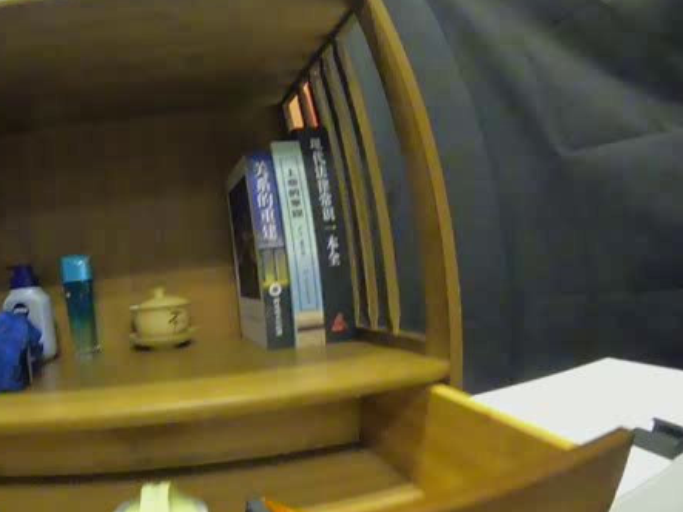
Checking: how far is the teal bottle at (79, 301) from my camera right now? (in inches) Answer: 21.8in
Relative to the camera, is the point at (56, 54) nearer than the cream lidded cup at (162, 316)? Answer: Yes
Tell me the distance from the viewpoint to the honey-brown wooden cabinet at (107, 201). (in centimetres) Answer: 64.7cm
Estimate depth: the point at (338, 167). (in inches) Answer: 22.8in
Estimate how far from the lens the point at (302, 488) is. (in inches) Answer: 15.8in
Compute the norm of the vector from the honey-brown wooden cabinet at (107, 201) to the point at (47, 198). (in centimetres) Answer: 8.8cm
